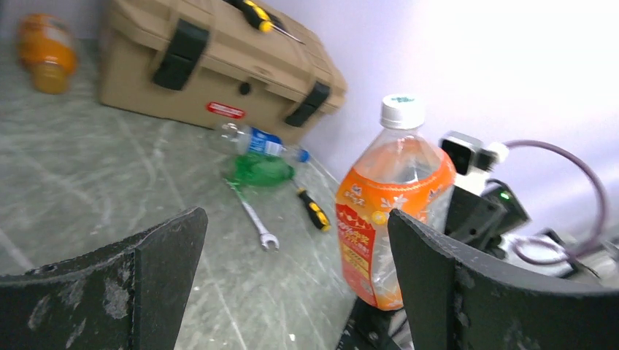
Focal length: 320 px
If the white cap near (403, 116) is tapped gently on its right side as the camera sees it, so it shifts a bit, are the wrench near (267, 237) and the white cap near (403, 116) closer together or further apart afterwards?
Closer together

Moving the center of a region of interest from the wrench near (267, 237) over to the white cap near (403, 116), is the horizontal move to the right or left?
Right

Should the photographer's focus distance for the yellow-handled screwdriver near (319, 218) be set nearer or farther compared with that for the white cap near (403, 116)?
Farther

